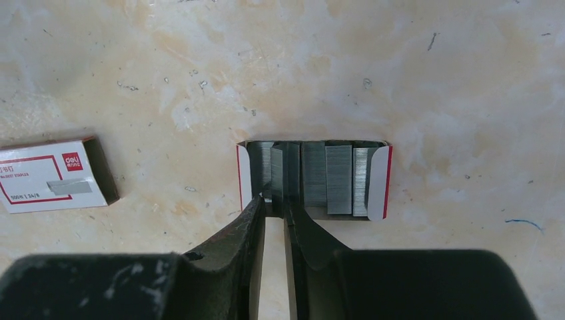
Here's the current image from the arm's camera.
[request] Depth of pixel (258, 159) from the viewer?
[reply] Its depth is about 14 cm.
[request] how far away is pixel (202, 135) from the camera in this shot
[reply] Looks like 15 cm.
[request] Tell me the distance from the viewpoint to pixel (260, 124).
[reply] Looks like 14 cm.
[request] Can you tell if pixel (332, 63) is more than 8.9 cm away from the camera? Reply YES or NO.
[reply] YES
